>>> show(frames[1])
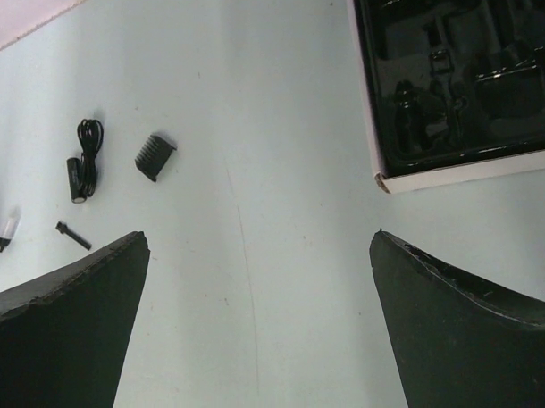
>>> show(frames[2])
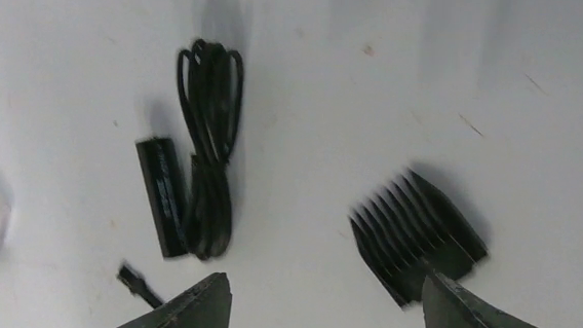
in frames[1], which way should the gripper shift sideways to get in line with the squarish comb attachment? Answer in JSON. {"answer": "left"}
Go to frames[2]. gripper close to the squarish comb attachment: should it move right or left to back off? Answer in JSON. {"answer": "left"}
